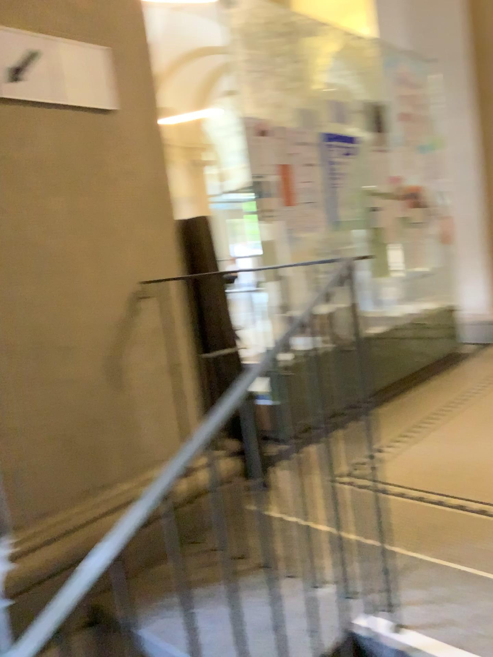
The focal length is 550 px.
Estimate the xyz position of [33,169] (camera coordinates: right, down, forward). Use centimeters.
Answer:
(-69, -50, 176)

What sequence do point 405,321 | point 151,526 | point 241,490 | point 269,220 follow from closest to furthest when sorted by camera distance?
1. point 151,526
2. point 241,490
3. point 269,220
4. point 405,321

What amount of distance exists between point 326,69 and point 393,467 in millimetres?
2441

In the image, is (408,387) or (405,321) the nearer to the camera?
(408,387)

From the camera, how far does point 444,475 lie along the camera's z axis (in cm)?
233

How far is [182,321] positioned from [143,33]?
1.10 m

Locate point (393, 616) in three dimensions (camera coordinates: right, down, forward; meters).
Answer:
(0.40, 0.80, 1.51)

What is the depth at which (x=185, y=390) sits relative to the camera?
222 cm

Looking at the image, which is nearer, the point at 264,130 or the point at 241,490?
the point at 241,490

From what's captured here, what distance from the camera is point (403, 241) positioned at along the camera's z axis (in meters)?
4.07

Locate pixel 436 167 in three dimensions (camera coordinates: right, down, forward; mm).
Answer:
(1518, -1283, 4410)

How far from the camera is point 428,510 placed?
6.73 ft

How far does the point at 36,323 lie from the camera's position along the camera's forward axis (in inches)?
69.3

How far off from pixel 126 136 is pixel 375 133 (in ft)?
7.76

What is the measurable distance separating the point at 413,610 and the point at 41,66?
6.55 feet

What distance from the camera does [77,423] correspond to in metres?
1.86

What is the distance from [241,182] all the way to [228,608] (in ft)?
6.55

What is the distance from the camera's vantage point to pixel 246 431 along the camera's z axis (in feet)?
4.98

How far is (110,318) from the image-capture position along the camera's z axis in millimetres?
1963

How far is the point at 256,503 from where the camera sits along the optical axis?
6.61ft

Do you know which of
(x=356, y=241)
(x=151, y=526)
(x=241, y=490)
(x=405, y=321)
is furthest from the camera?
(x=405, y=321)

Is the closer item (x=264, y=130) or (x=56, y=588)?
(x=56, y=588)

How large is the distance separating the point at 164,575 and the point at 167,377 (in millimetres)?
710
